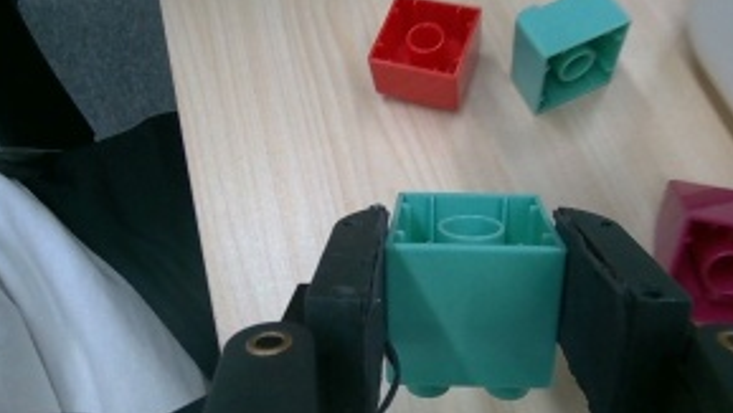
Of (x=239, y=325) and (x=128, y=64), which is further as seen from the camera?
(x=128, y=64)

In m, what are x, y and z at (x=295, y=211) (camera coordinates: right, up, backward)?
(-0.024, -0.002, -0.194)

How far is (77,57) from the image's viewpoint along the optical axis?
1.131 metres

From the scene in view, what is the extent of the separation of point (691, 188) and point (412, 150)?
0.091m

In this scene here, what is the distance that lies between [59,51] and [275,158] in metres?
1.133

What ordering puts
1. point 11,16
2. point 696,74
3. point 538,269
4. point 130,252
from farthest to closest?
point 11,16
point 130,252
point 696,74
point 538,269

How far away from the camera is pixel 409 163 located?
19.4cm

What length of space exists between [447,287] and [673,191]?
103mm

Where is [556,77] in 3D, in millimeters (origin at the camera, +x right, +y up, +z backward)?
(67, 45, -187)

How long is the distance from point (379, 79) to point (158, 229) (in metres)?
0.143

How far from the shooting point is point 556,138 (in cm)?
18.8

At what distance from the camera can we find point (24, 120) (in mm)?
394

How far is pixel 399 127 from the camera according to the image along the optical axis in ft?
0.659

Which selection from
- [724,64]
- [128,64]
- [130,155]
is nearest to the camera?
[724,64]

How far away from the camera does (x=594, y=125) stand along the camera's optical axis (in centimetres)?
18.7

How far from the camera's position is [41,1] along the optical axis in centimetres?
121.8

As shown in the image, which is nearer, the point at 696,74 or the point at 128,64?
the point at 696,74

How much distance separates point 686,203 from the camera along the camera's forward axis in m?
0.143

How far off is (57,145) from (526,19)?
365 millimetres

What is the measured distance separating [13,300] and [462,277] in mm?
212

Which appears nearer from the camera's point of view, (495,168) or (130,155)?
(495,168)

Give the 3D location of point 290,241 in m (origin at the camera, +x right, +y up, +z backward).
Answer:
(-0.025, -0.012, -0.189)

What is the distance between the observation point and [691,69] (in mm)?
190
